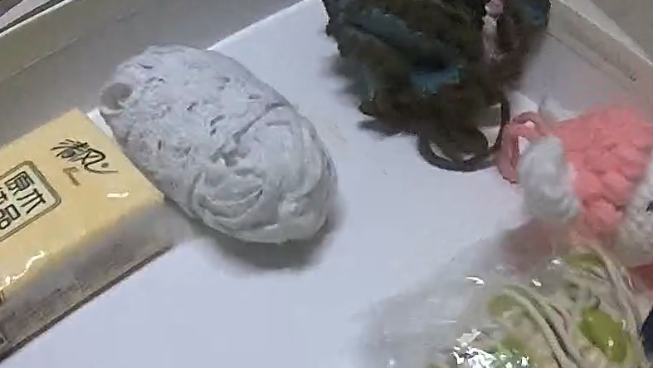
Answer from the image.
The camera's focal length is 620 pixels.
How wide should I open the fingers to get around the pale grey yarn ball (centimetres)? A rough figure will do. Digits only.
4
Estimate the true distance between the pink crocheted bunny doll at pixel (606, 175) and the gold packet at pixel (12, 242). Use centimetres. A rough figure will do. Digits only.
18
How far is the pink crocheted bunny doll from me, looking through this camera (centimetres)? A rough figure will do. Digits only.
18
